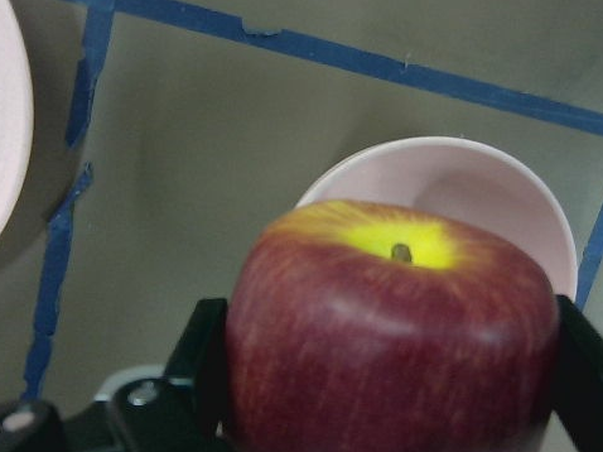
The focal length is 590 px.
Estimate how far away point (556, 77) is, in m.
0.263
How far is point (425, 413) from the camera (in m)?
0.101
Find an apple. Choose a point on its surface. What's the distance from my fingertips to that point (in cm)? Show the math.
Where the fingertips would meet: at (380, 321), depth ≈ 15.9 cm
Apple: at (391, 337), depth ≈ 10.4 cm
Ahead = object depth - fingertip depth = 10.4 - 15.9 = -5.5 cm
Right of the fingertips ≈ -0.2 cm
Down from the fingertips ≈ -1.1 cm
Straight-line distance = √(ahead² + right² + down²) = √((-5.5)² + (-0.2)² + (-1.1)²) = 5.6 cm
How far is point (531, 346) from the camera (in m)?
0.111
